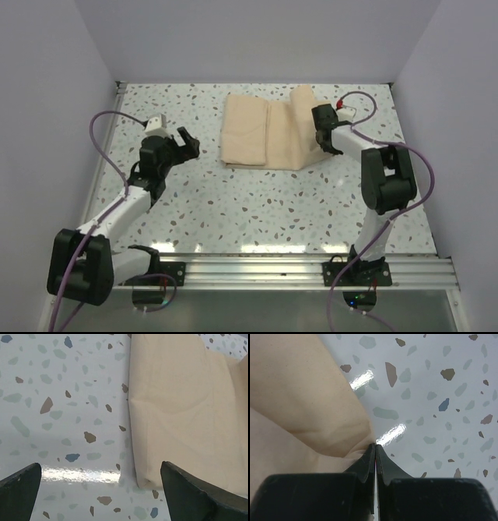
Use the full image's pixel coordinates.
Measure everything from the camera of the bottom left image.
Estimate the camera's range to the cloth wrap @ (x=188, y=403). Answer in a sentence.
From the lens, the cloth wrap @ (x=188, y=403) is about 356 mm away.

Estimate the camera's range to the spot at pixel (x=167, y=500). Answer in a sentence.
From the lens, the spot at pixel (x=167, y=500) is about 135 mm away.

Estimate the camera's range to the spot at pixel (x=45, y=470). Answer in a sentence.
From the lens, the spot at pixel (x=45, y=470) is about 251 mm away.

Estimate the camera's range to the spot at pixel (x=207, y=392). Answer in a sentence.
From the lens, the spot at pixel (x=207, y=392) is about 398 mm away.

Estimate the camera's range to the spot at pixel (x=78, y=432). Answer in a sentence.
From the lens, the spot at pixel (x=78, y=432) is about 285 mm away.

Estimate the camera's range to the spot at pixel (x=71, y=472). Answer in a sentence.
From the lens, the spot at pixel (x=71, y=472) is about 264 mm away.

